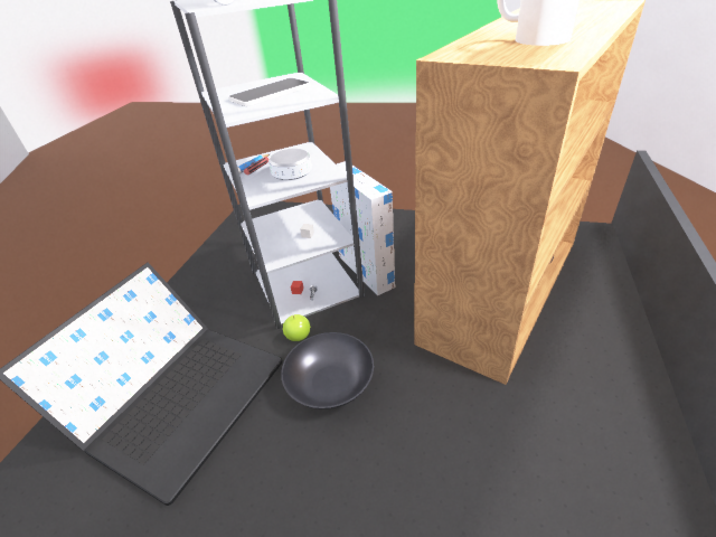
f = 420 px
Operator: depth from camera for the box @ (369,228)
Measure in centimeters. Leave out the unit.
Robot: 91.6
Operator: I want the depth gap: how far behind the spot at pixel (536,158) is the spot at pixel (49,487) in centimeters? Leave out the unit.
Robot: 18.5
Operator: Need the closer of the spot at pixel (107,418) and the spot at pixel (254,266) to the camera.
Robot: spot at pixel (107,418)
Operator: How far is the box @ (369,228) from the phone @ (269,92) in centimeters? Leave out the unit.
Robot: 33.8
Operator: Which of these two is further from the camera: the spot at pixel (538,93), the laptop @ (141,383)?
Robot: laptop @ (141,383)
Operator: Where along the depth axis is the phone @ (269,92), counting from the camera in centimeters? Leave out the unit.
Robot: 76.9
